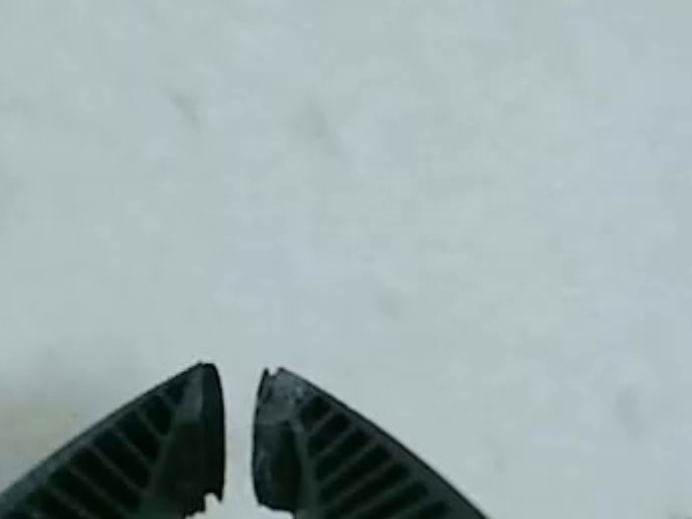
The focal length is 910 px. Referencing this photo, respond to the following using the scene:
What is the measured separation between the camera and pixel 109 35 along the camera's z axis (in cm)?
15.5

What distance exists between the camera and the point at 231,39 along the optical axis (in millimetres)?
161

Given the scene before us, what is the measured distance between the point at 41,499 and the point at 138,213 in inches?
2.40

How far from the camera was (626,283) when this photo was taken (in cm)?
17.6

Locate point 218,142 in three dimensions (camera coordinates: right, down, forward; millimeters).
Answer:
(-22, -20, 157)

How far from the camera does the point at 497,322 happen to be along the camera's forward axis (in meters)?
0.166

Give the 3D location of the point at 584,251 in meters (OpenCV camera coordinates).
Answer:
(0.044, -0.001, 0.174)

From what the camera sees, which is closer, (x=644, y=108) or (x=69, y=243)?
(x=69, y=243)

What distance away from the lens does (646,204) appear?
180 millimetres

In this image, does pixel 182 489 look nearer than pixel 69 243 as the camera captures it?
Yes

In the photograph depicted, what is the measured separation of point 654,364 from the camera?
174mm

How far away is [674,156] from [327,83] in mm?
70

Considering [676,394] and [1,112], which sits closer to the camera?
[1,112]

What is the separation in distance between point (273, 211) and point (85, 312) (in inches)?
1.43

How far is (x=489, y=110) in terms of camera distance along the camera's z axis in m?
0.174

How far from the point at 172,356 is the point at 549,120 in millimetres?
84

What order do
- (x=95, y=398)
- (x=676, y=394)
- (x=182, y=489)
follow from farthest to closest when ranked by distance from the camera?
(x=676, y=394) → (x=95, y=398) → (x=182, y=489)

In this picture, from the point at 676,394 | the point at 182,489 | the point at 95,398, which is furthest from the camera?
the point at 676,394

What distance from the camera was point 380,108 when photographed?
0.167m

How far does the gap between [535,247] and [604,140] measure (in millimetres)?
26

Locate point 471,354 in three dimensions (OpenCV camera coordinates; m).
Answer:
(0.022, 0.017, 0.163)

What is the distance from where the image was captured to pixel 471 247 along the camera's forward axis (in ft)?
0.549

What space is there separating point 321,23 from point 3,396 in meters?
0.086
